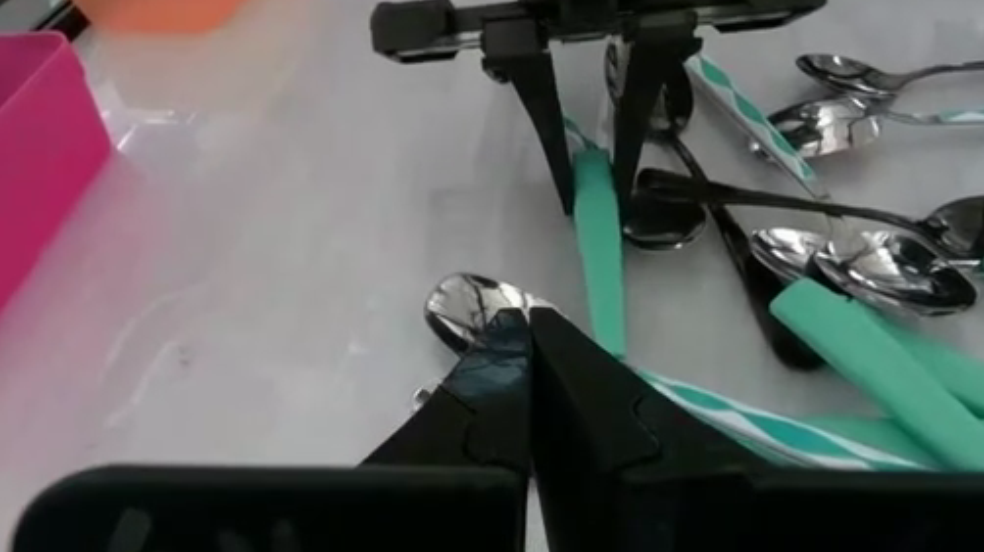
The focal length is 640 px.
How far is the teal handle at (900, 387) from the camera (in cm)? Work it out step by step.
Physical size ≈ 1.8 cm
Edges: (884, 406), (921, 365)
Size in pixels = √((921 - 884)² + (406 - 365)²) = 55 px
Depth = focal length × physical size / size in pixels = 640 × 1.8 / 55 = 20.9 cm
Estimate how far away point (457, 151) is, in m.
0.33
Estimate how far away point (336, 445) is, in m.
0.23
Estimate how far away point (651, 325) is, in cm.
24.9
